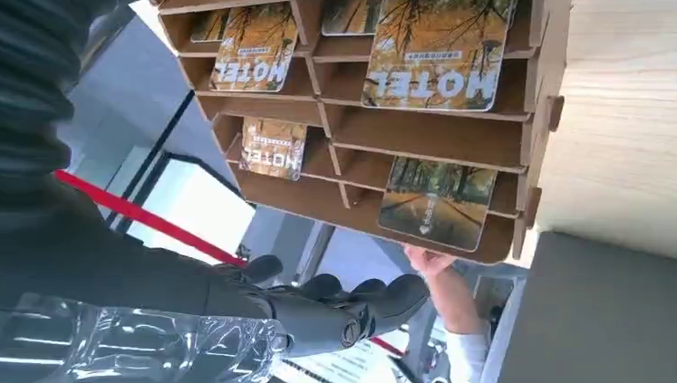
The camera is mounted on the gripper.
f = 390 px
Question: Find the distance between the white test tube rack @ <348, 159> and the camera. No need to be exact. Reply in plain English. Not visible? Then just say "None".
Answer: None

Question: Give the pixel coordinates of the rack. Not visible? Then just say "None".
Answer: <437, 139>

